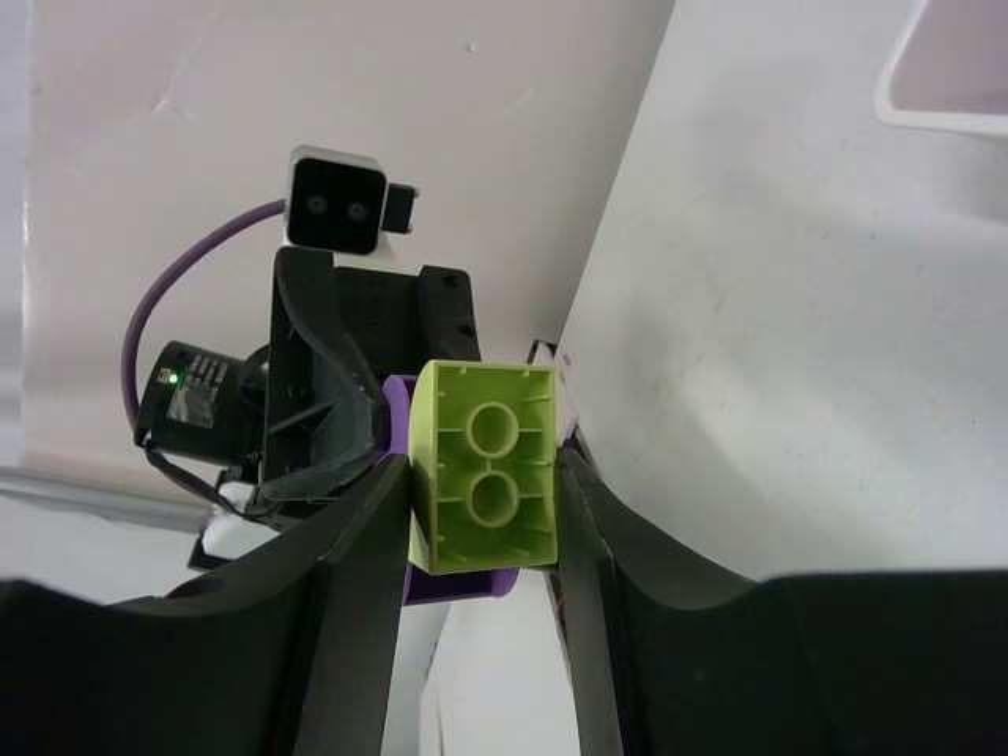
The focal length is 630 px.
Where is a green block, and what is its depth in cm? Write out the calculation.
Pixel: (481, 418)
Endpoints: (481, 362), (484, 568)
Size in the image = √((484 − 481)² + (568 − 362)²) = 206 px
Physical size ≈ 4.6 cm
Depth = focal length × physical size ÷ size in the image = 630 × 4.6 ÷ 206 = 14.1 cm
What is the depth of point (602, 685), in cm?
7.2
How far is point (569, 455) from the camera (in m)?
0.137
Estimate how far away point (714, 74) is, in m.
0.422
